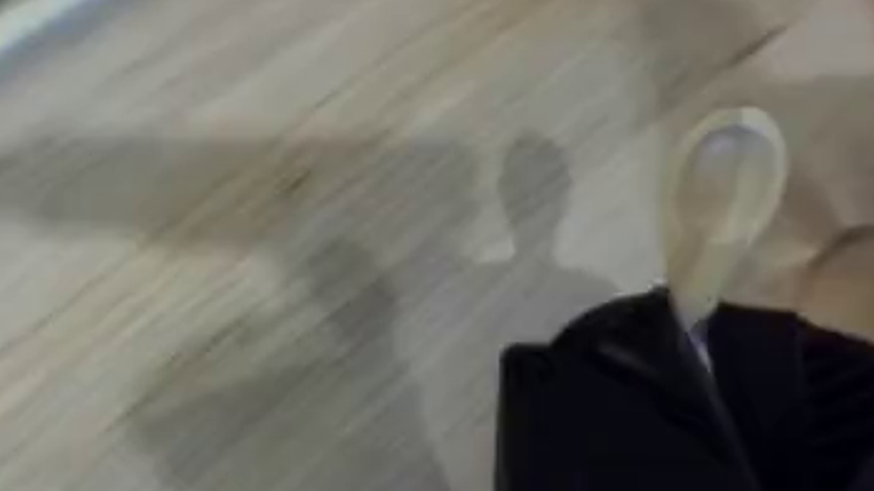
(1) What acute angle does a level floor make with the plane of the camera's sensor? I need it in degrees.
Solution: approx. 12°
